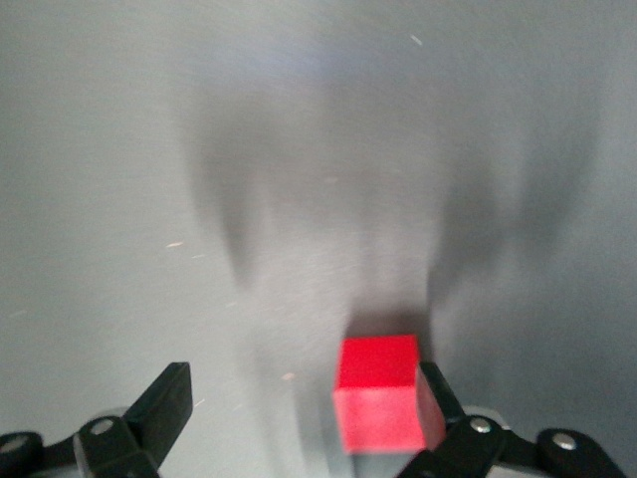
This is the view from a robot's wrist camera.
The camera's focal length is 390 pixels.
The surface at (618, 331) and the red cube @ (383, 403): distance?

107 millimetres.

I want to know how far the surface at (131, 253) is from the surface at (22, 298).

71 millimetres.

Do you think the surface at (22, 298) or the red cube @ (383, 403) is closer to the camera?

The red cube @ (383, 403).

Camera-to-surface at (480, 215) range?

154 millimetres.

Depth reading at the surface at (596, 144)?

140 millimetres.

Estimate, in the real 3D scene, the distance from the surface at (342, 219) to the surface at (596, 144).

98 millimetres.

